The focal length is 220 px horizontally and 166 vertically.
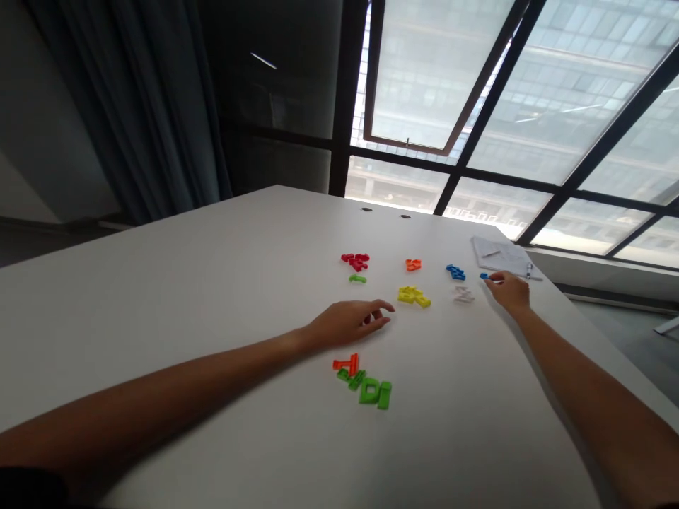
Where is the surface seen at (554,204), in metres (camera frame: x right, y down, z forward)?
(1.592, -0.506, 1.332)

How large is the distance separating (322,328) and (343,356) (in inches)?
2.61

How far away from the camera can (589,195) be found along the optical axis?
48.87 inches

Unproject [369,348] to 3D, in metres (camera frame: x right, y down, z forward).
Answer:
(0.052, 0.210, 0.367)

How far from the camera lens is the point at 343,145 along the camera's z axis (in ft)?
5.020

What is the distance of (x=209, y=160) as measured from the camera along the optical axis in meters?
1.696

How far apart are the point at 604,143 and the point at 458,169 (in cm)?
93.4

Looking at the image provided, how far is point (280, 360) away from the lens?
0.336m

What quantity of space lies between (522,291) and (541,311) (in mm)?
158

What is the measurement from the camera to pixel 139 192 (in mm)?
1969

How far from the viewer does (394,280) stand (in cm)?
56.7

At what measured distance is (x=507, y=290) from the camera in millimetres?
426

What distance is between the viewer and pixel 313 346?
1.153 ft

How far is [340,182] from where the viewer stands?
1.686 m

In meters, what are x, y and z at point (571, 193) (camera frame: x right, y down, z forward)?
(1.674, -0.602, 1.267)

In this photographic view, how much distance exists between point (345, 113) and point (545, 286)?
170.2 centimetres

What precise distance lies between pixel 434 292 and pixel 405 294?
8.9 cm

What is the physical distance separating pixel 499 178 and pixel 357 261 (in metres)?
1.451
